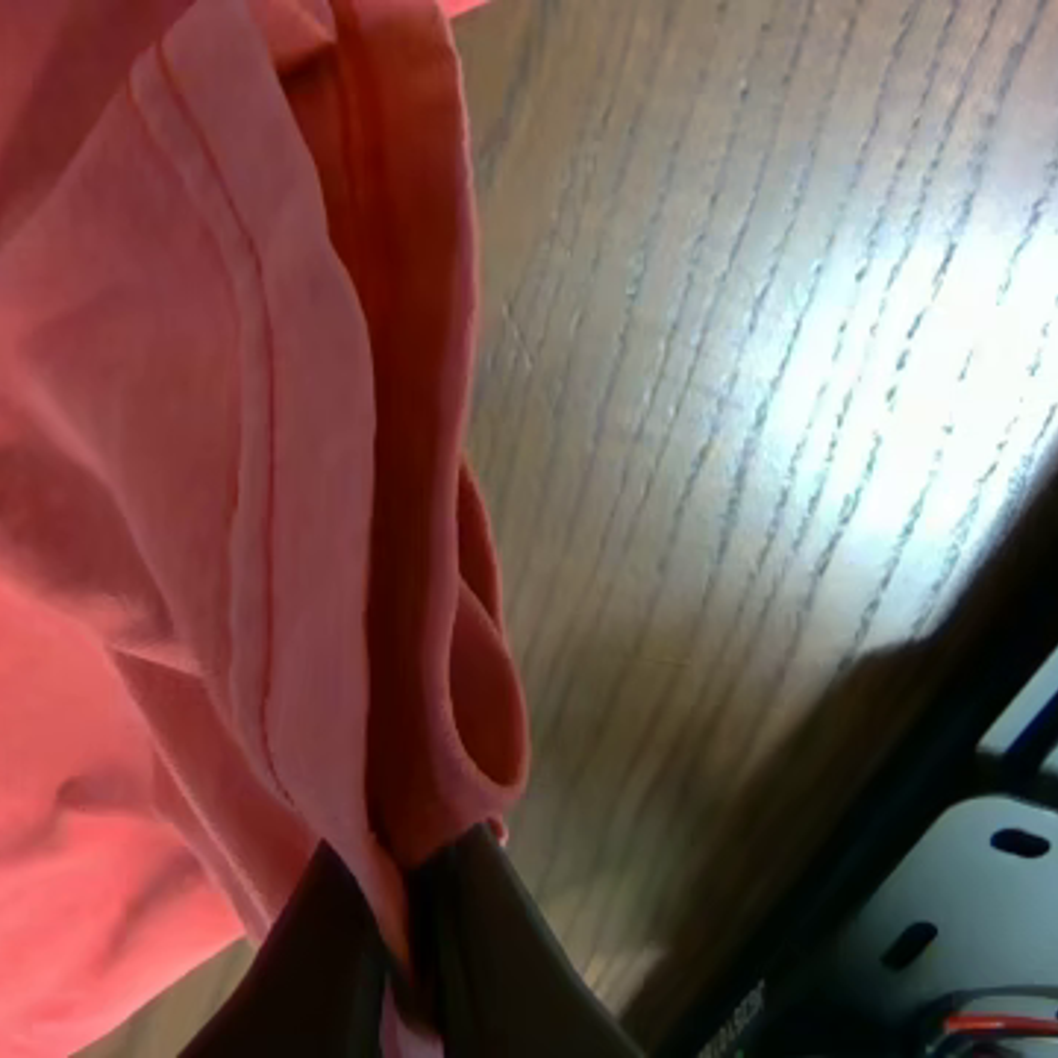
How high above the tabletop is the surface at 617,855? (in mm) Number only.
0
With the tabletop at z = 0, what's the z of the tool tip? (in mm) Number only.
106
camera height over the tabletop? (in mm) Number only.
170
